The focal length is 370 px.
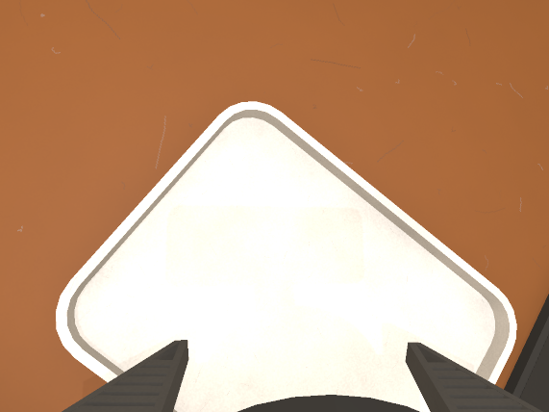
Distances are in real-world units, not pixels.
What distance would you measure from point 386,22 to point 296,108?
0.066 metres

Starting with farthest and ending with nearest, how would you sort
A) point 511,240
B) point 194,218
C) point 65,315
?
point 511,240, point 194,218, point 65,315

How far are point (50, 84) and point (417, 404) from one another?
19.1 centimetres

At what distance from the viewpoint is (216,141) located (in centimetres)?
14.9

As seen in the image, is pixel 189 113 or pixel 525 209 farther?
pixel 525 209

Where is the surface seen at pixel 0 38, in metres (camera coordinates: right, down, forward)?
(-0.105, -0.065, 0.143)

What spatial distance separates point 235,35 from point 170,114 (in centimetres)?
4.7

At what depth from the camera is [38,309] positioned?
0.128m

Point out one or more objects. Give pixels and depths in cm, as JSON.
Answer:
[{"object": "tray", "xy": [277, 280], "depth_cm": 14.4}]

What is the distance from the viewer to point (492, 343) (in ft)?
0.511

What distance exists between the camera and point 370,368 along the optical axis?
14.4cm

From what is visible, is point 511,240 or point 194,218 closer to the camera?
point 194,218

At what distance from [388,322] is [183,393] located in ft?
0.273

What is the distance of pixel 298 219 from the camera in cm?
15.0

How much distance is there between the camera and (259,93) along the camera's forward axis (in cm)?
16.0

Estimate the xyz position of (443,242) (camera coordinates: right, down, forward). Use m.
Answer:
(0.075, 0.016, 0.165)

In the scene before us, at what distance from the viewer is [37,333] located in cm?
12.7

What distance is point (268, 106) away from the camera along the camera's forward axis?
149mm
